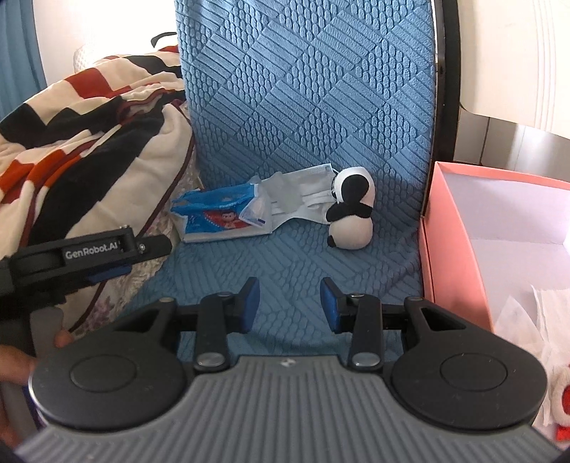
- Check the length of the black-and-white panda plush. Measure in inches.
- 4.1in
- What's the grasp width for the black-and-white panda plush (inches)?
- 2.1in
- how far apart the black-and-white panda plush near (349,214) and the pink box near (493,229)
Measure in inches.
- 9.1in
